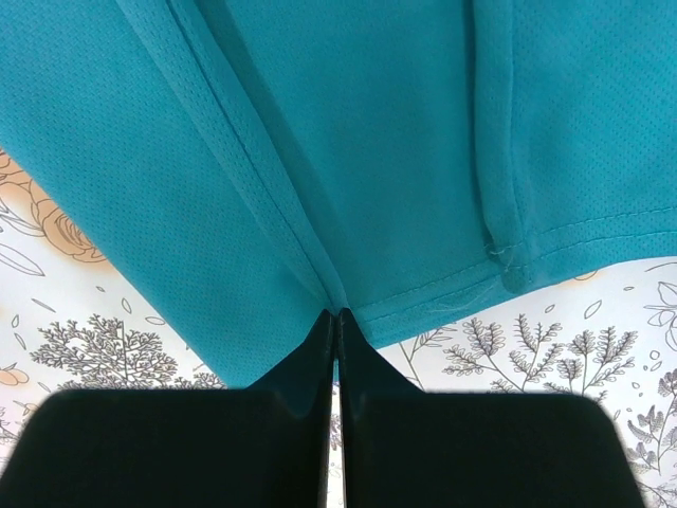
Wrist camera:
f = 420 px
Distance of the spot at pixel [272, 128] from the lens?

12.2 cm

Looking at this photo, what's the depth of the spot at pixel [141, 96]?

11.4 cm

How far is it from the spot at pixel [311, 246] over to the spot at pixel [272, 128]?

3.9 cm

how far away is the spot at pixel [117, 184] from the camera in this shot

12.6 cm

